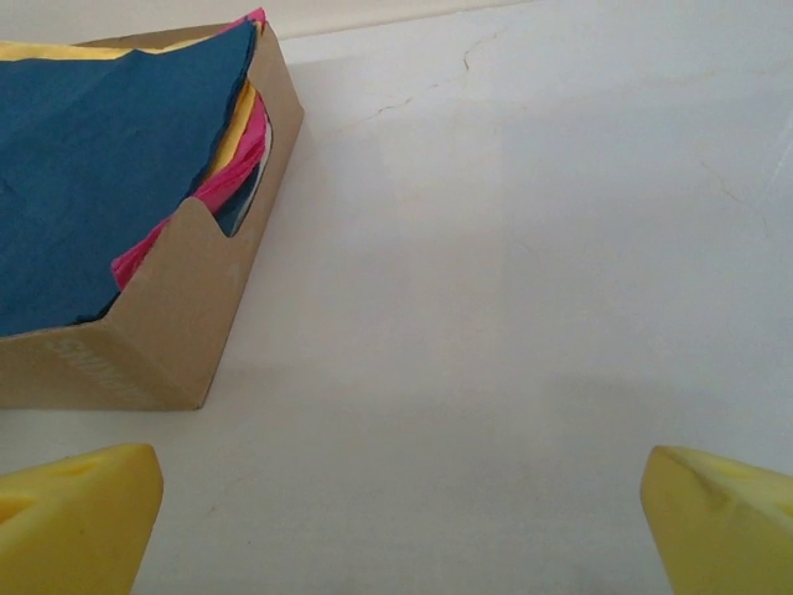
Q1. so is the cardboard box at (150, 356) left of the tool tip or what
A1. yes

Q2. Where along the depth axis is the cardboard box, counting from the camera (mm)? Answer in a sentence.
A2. The distance from the camera to the cardboard box is 161 millimetres.

